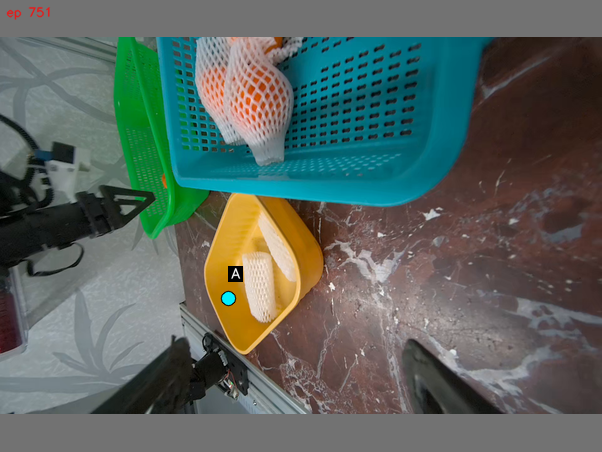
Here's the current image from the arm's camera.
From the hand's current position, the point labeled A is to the left.
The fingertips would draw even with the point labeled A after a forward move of 0.238 meters.
